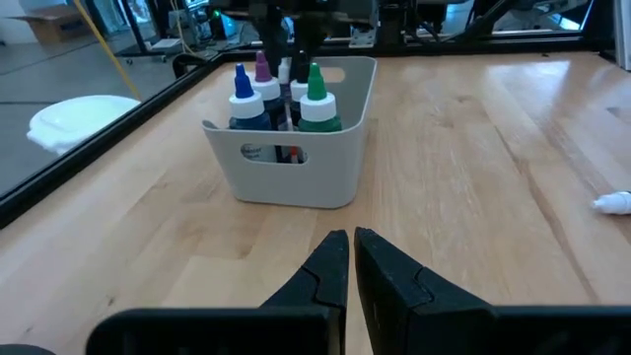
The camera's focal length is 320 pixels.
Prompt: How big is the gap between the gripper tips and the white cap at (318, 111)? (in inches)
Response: 5.7 in

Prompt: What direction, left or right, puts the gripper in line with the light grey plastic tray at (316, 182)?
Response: left

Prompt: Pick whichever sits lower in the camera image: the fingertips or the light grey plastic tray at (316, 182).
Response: the fingertips

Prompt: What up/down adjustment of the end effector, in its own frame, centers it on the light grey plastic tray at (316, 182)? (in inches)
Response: 1.5 in down

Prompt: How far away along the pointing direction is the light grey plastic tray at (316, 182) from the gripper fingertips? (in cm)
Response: 15.5 cm

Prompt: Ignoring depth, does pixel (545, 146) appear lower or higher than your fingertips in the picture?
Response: higher

